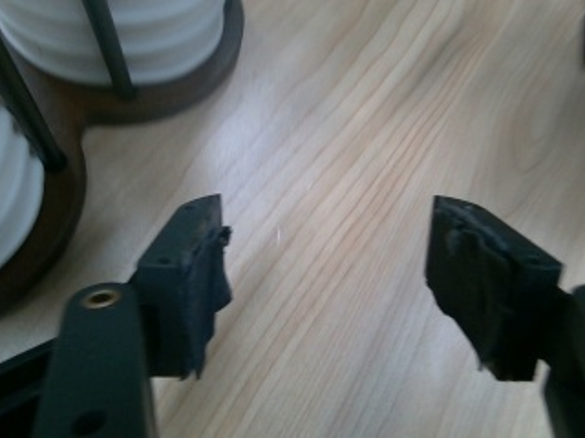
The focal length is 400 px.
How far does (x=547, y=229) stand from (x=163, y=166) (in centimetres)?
18.2

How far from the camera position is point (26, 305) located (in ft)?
0.417

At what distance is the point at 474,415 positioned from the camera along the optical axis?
0.152m

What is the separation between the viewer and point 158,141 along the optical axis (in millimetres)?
159

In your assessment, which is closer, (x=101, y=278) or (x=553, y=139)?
(x=101, y=278)

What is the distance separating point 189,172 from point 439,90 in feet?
0.457

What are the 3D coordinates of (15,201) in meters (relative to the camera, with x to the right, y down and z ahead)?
(-0.080, -0.005, 0.112)

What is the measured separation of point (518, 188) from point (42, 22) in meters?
0.212

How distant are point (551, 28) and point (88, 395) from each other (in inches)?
12.48

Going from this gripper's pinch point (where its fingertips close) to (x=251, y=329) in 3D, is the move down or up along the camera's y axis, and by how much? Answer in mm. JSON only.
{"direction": "down", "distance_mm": 38}

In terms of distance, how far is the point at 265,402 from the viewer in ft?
0.444

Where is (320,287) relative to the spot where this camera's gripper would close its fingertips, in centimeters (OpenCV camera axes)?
(0.3, 2.5, 4.3)

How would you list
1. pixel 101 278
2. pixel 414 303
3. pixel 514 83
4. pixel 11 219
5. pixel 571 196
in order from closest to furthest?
1. pixel 11 219
2. pixel 101 278
3. pixel 414 303
4. pixel 571 196
5. pixel 514 83

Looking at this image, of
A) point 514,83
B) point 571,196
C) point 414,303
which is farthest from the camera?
point 514,83

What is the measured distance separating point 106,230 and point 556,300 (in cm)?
13.5

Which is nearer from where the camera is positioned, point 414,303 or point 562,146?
point 414,303

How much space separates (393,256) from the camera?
0.168 meters

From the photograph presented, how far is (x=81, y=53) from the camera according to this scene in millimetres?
133

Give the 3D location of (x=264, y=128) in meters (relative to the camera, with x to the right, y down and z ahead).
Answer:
(-0.013, -0.040, 0.174)

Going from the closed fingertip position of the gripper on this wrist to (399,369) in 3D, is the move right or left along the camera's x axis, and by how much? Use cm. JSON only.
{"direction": "right", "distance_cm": 3.2}

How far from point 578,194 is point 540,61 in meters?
0.089

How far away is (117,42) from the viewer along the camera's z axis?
0.127m

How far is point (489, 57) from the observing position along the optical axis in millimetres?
230

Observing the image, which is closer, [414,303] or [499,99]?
[414,303]

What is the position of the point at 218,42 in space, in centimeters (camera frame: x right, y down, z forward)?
(-3.2, -7.6, 16.9)

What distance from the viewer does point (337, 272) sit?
159 millimetres

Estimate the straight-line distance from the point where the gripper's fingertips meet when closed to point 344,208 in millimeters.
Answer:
60
